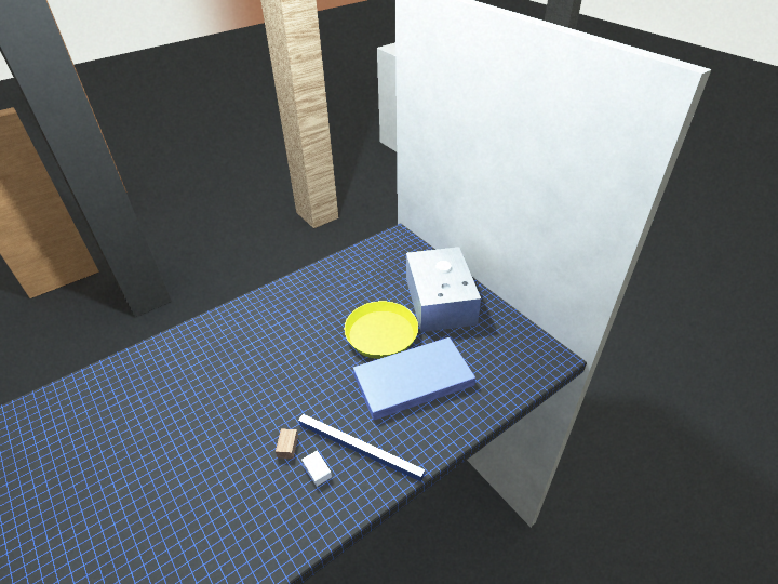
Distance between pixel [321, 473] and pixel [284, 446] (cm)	7.8
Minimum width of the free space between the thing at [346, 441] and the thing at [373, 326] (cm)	16.0
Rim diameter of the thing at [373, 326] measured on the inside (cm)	14.0
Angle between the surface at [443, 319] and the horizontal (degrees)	90
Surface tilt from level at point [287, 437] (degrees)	1
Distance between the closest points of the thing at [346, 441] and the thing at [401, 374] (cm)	5.0
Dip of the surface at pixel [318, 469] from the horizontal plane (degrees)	1
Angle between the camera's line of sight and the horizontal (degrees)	43
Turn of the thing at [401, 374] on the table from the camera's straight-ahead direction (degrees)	70
